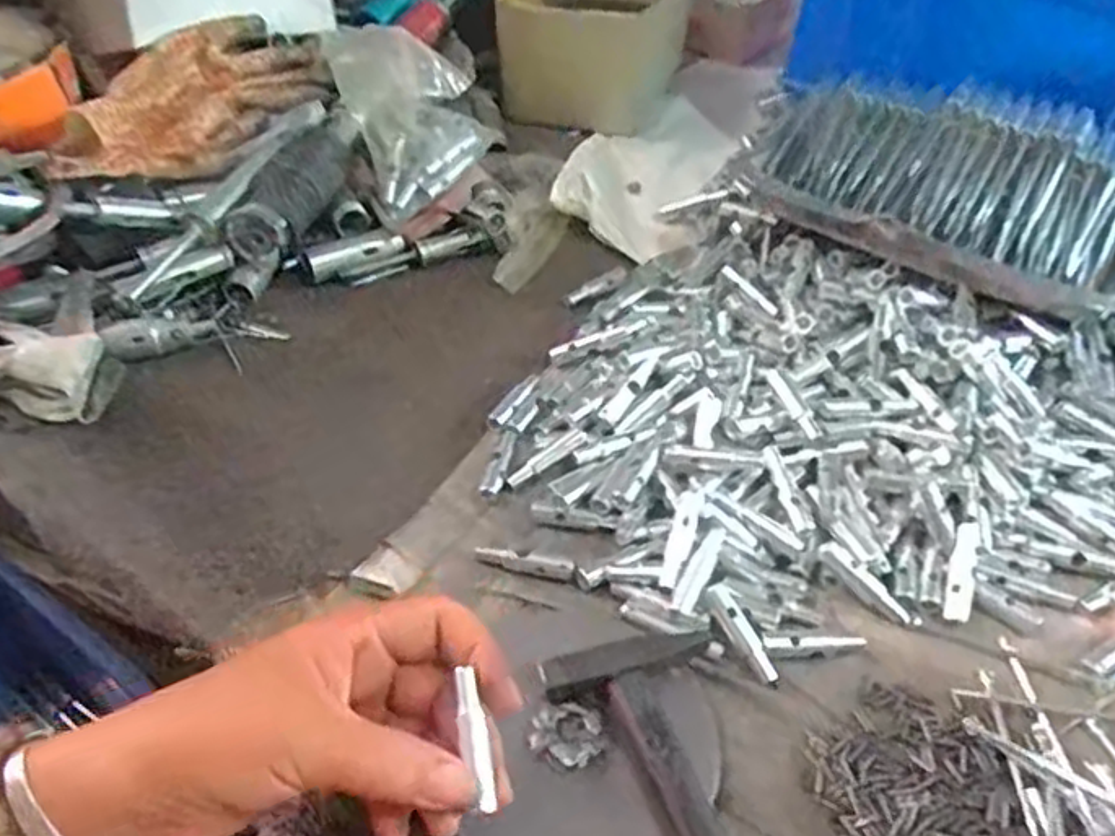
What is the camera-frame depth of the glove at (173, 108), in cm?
59.2
